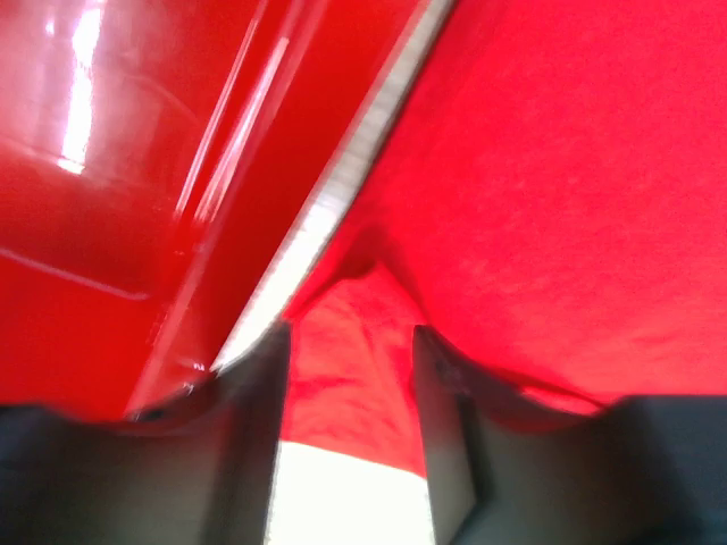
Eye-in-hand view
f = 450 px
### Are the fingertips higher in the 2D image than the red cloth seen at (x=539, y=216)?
no

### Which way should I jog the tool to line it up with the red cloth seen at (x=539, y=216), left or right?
right

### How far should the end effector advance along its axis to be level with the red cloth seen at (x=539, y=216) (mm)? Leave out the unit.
49

